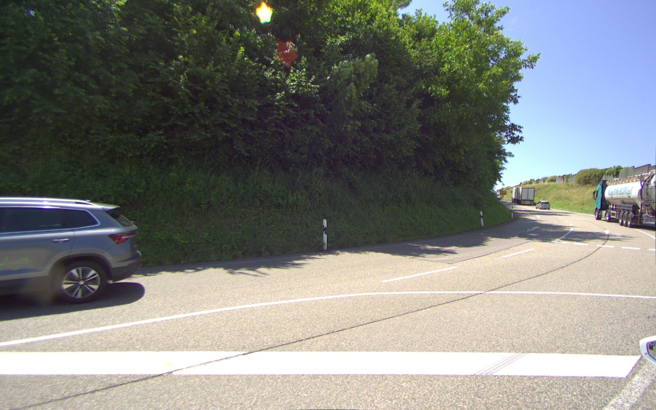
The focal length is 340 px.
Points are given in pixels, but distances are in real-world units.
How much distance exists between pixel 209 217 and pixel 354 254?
16.0ft

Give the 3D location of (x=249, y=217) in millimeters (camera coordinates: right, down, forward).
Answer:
(-2820, 339, 11768)

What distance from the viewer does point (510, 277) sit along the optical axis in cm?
719

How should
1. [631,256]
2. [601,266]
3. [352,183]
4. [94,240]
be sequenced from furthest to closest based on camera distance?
[352,183] > [631,256] > [601,266] > [94,240]

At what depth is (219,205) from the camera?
11588mm

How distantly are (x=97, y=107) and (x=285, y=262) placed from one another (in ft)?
24.3

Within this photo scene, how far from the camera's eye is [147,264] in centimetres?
582

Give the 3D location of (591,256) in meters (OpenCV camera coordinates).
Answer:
(7.87, 1.42, 10.15)

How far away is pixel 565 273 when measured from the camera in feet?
25.3

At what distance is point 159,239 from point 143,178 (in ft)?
18.2

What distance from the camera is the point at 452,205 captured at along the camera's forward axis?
2292 centimetres

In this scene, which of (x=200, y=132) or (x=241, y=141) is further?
(x=241, y=141)

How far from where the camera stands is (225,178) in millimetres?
11995

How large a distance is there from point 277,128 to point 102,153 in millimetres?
6200

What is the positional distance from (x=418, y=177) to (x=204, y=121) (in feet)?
46.3

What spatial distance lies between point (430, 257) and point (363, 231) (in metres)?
4.76

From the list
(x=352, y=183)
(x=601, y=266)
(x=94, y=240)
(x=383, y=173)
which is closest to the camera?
(x=94, y=240)

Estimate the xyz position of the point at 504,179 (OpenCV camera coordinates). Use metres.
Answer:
(27.18, -4.21, 52.53)

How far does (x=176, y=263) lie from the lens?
6.29m

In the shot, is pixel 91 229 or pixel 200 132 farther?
pixel 200 132

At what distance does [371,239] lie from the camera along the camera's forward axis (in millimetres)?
13736

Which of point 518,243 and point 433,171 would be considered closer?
point 518,243

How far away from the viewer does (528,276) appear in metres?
7.39
